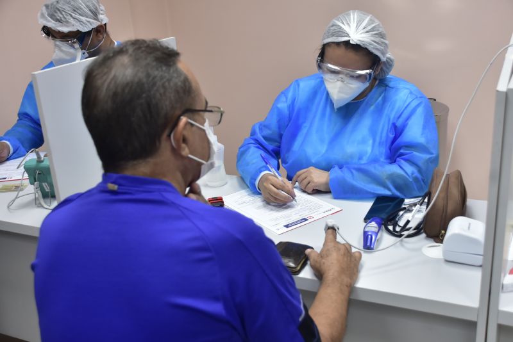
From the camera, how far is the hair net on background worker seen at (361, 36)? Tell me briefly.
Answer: Roughly 1.94 meters.
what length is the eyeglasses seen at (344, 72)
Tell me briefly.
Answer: My estimate is 0.15 meters.
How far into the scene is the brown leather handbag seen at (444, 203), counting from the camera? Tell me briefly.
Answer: Looks like 1.67 meters.
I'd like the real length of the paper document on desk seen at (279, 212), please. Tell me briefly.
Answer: My estimate is 0.28 meters.
